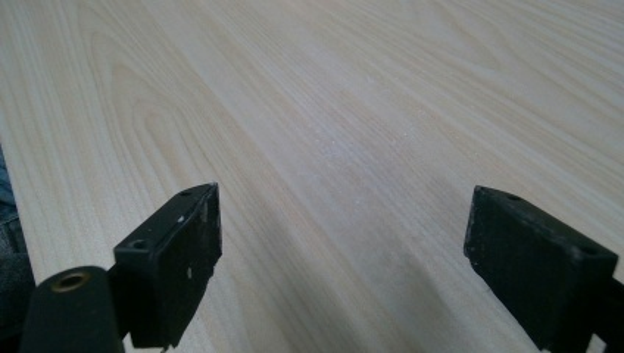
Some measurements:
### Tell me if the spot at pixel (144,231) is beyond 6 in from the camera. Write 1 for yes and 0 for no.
0

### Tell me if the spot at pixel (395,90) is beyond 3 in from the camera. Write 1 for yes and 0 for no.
1

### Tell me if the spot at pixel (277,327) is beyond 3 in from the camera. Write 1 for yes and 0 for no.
1

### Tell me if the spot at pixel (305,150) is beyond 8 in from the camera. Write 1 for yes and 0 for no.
0

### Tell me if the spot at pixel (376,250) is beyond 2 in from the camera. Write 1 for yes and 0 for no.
1

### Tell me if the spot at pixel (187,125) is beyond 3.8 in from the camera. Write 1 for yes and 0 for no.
1

